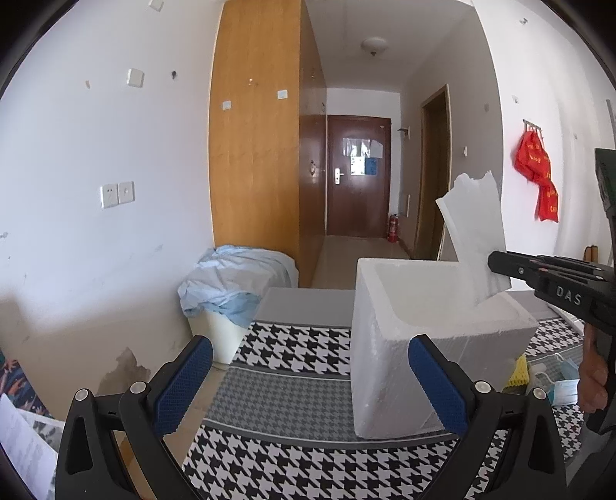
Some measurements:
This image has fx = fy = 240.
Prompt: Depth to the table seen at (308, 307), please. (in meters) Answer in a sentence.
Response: Relative to the camera, the table seen at (308, 307) sits at a depth of 0.496m.

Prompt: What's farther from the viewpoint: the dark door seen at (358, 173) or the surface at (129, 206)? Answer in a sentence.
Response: Between the surface at (129, 206) and the dark door seen at (358, 173), the one that lies farther from the camera is the dark door seen at (358, 173).

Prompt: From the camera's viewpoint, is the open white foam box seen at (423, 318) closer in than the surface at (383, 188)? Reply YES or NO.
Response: YES

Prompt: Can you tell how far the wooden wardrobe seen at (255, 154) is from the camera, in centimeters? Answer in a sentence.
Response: The camera is separated from the wooden wardrobe seen at (255, 154) by 125.9cm.

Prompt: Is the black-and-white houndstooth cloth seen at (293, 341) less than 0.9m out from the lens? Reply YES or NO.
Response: YES

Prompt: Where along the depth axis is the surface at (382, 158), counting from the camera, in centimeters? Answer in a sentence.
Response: The z-distance from the camera to the surface at (382, 158) is 333.4cm.

